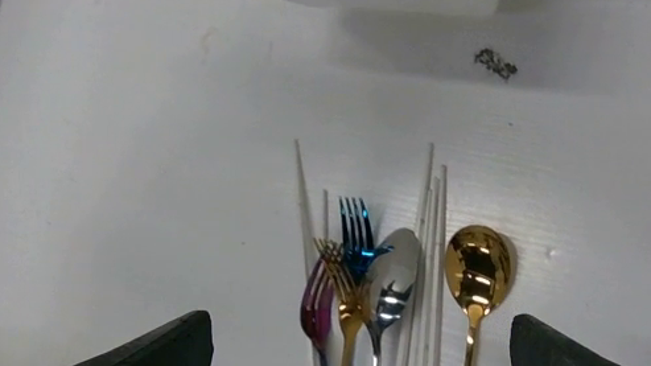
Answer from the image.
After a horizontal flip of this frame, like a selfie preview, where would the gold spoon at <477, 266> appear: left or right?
Left.
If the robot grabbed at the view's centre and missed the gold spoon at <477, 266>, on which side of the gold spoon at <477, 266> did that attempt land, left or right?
Left.
